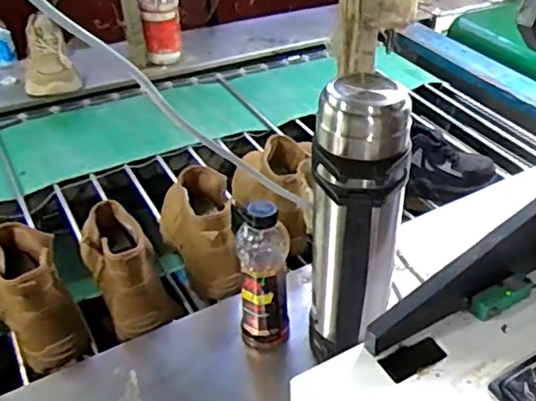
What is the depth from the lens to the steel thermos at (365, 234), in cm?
69.8
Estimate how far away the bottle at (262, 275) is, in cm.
77.6
